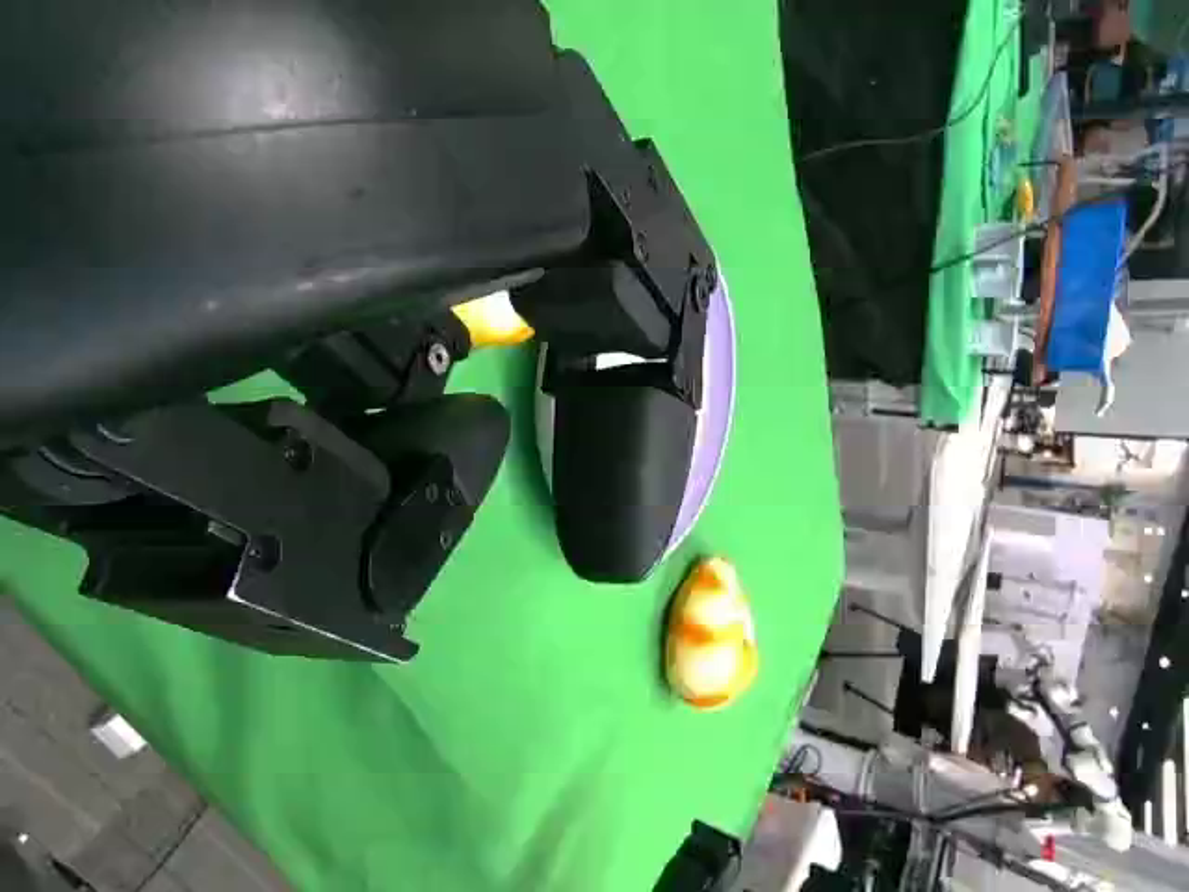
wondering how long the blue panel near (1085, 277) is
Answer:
24.3 centimeters
